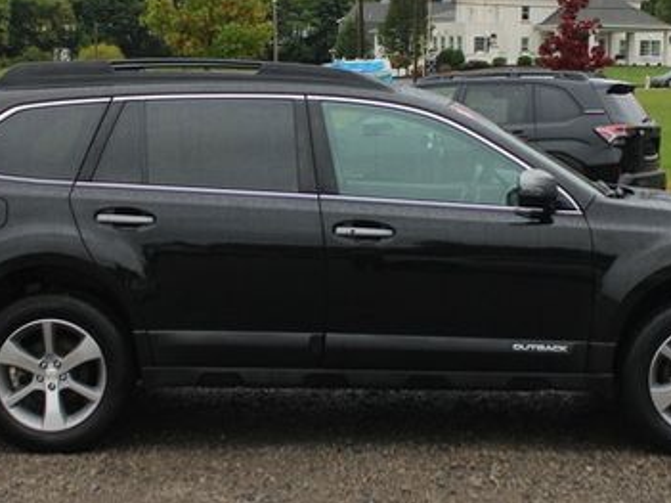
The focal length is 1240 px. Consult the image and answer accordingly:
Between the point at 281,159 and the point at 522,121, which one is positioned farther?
the point at 522,121

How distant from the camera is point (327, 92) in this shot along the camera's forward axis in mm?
5745

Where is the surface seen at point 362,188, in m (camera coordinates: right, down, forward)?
(0.12, -0.28, 5.58)

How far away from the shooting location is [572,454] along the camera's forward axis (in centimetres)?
557

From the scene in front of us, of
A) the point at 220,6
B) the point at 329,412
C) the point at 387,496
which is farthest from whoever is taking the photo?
the point at 220,6

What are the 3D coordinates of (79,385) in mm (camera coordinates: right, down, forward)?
(-1127, 586, 5555)

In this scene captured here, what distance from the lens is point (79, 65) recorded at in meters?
6.06

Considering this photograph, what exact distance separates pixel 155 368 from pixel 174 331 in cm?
18

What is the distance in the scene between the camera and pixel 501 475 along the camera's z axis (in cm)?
528

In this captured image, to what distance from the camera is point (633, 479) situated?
5.21 m

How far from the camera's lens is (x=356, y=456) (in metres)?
5.56

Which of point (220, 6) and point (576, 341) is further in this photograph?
point (220, 6)

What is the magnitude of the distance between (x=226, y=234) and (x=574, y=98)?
8.31 metres

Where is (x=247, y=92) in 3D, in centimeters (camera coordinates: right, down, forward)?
(-41, -74, 576)

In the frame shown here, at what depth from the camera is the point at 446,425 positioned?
6072 millimetres

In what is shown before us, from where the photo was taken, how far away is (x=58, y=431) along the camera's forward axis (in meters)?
5.55

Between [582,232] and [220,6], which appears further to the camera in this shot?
[220,6]

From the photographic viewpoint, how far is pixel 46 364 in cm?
555

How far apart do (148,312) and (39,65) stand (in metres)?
1.49

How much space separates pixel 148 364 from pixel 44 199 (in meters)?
0.87

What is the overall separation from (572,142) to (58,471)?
339 inches

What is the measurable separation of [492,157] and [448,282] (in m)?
0.63

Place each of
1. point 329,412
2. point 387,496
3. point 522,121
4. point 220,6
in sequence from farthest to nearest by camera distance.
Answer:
point 220,6 > point 522,121 > point 329,412 > point 387,496
